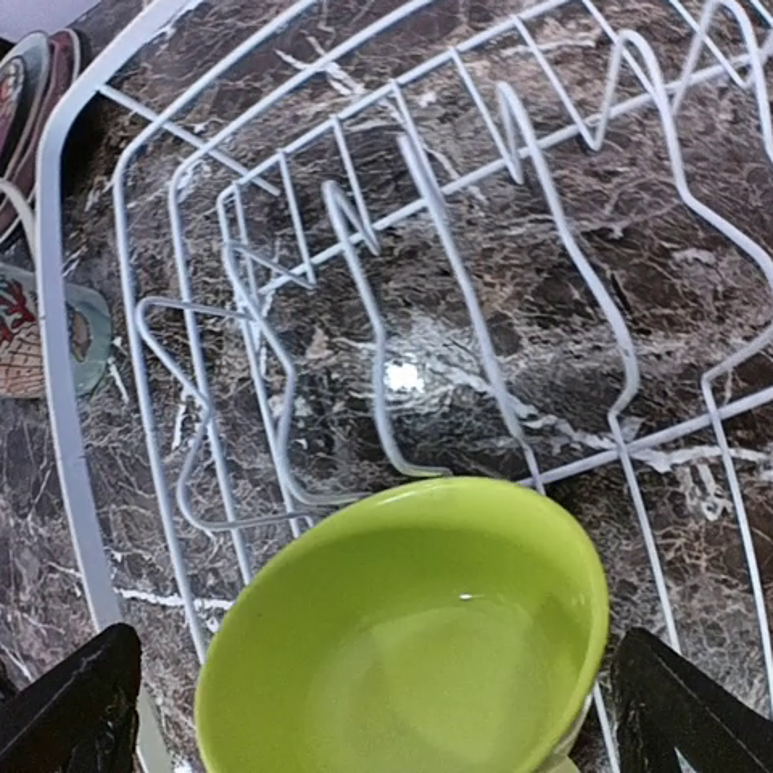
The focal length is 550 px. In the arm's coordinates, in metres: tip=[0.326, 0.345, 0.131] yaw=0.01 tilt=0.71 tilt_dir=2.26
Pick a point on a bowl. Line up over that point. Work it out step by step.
Bowl: at (421, 635)
Where the gripper would land: (529, 548)
Error right in the image ≈ -0.023 m
Error up in the image ≈ -0.022 m
Image right, in the arm's axes = (cos(yaw), sin(yaw)) = (cos(0.01), sin(0.01)) = (1.000, 0.010)
Image up, in the arm's axes = (-sin(yaw), cos(yaw)) = (-0.010, 1.000)
Move = error right × image right + error up × image up = -0.023 × (1.000, 0.010) + (-0.022) × (-0.010, 1.000) = (-0.023, -0.022) m
New position = tip + move = (0.326, 0.345) + (-0.023, -0.022) = (0.303, 0.323) m
Distance to move = √((-0.023)² + (-0.022)²) = 0.032 m
Already lined up (within 0.02 m)? 0.032 ≥ 0.02, so no
